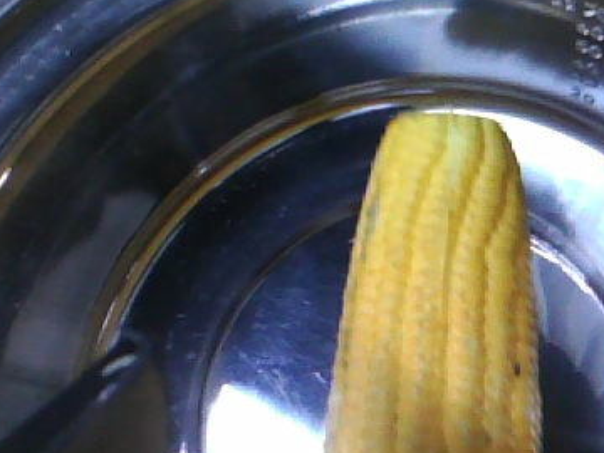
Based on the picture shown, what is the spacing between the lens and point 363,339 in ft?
0.592

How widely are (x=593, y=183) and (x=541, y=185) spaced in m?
0.014

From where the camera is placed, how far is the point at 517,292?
7.30 inches

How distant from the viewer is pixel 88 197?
22.2cm

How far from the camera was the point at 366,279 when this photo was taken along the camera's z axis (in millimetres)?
187

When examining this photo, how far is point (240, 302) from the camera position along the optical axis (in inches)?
9.77

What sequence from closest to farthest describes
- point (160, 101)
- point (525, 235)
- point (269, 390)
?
point (525, 235), point (160, 101), point (269, 390)

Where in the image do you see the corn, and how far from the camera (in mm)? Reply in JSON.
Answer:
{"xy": [435, 364], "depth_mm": 173}

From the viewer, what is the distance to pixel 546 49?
0.659 feet

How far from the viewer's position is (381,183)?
20.1cm

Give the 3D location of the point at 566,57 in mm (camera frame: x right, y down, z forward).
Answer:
(66, -42, 199)

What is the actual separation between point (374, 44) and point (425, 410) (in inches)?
3.95

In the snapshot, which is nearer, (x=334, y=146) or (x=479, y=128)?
(x=479, y=128)

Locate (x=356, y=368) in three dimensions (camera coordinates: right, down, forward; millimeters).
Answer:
(12, 30, 179)

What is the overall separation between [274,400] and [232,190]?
0.201 ft

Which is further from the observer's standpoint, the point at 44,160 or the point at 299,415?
the point at 299,415

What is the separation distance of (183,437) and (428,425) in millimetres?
92

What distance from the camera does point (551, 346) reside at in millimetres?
226
